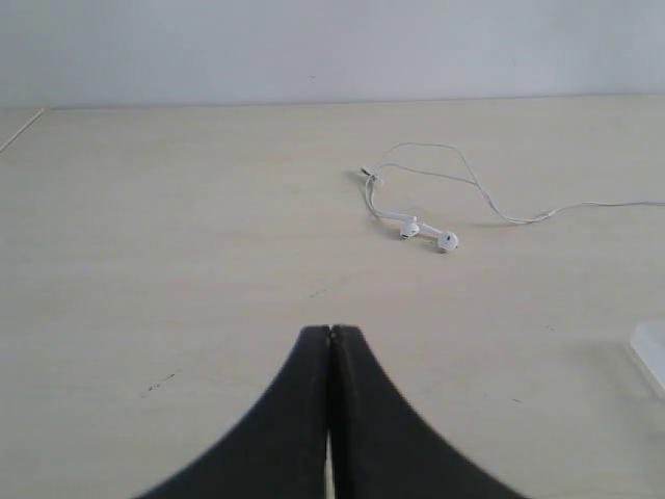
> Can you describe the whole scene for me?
A pale, wood-toned surface with a few dark marks stretches back to a plain light wall. White wired earbuds lie toward the back right, with their cable running off the right side. Dark gripper fingers point in from the bottom, and part of a white, box-like object shows at the right edge.
> What is the distance between the earbuds at (447, 241) and the point at (652, 348), measured point to point, in millimeters? No need to be exact. Format: JSON
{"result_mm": 159}
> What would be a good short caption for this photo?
White wired earbuds on a pale tabletop in front of a gripper.
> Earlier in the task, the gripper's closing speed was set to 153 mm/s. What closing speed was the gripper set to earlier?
153 mm/s
> Need depth of the earbuds at (447, 241) from the camera. Measure in millimeters. No need to be exact. Format: JSON
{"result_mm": 427}
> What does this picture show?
A pair of white wired earbuds lies on a light wooden surface, with dark gripper fingers at the bottom and part of a white object at the right edge.
